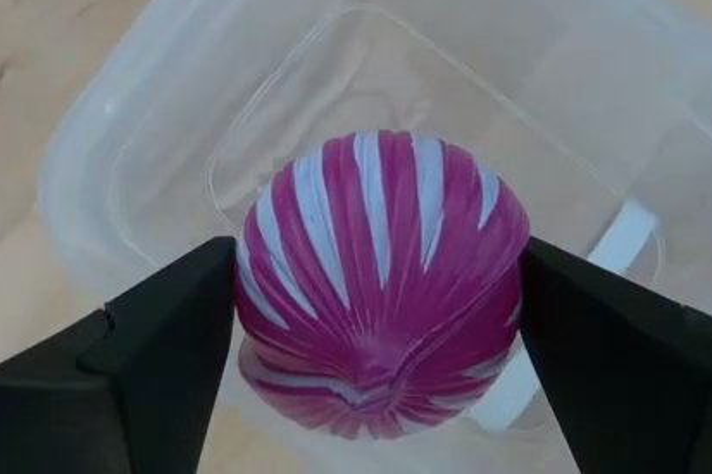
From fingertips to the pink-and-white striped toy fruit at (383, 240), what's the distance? 2.2 centimetres
